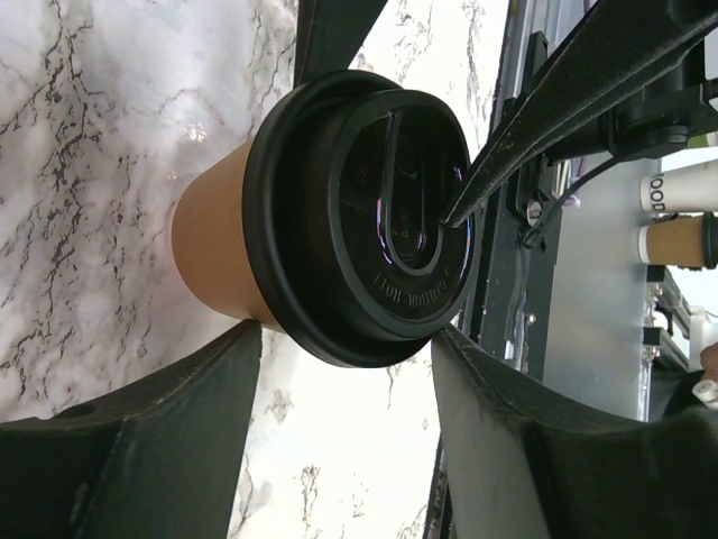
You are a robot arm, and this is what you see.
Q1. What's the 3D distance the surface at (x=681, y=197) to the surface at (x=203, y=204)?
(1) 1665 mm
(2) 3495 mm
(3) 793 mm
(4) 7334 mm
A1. (3) 793 mm

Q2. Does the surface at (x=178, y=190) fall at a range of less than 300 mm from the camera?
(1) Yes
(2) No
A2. (1) Yes

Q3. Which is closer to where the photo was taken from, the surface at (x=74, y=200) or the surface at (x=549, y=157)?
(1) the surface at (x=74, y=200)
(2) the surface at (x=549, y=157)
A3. (1) the surface at (x=74, y=200)

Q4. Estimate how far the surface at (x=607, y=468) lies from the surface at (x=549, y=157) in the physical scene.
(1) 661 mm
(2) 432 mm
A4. (2) 432 mm

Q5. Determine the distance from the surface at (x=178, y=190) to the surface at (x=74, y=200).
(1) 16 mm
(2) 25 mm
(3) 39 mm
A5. (3) 39 mm

